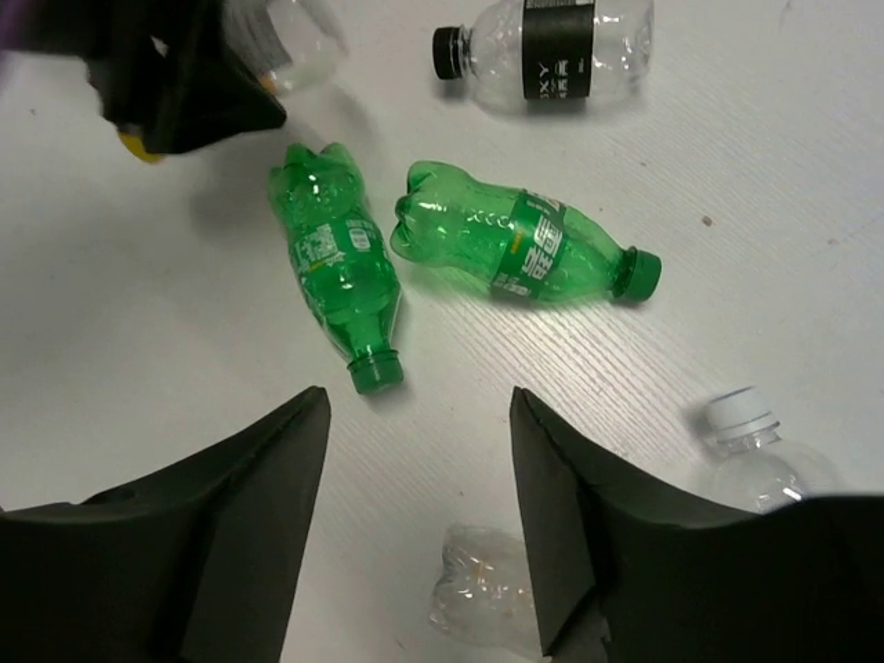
If the picture were mirrored top-to-bottom, would the bottle at pixel x=339, y=258 then sit nearer the top edge than the black cap at pixel x=446, y=37?
yes
To set a block down between the green cap at pixel x=376, y=372 and the white cap at pixel x=741, y=413 in the image, which side of the white cap at pixel x=741, y=413 should it go on, right or left?
left
If you're looking at the white cap at pixel x=741, y=413 in the image and want to look at the black cap at pixel x=446, y=37 next, which way do you shift your gaze, left or right?
left
